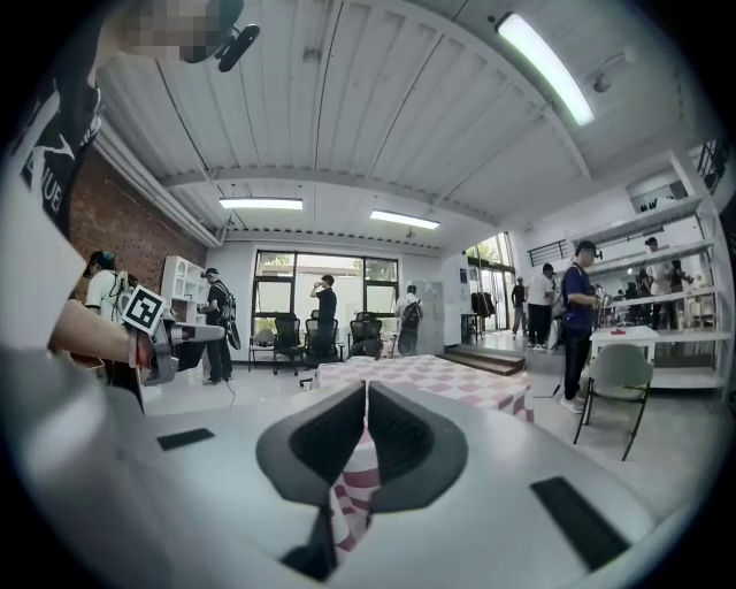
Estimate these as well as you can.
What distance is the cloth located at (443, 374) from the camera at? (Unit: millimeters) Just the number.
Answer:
757
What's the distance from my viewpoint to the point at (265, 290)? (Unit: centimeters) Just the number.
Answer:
354.2
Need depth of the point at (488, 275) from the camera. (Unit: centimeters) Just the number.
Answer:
414.8
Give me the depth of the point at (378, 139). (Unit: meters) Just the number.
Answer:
1.507
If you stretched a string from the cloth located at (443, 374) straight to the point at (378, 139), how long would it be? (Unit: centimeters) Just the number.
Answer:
222.8
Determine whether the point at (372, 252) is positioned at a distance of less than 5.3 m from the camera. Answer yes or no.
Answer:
yes
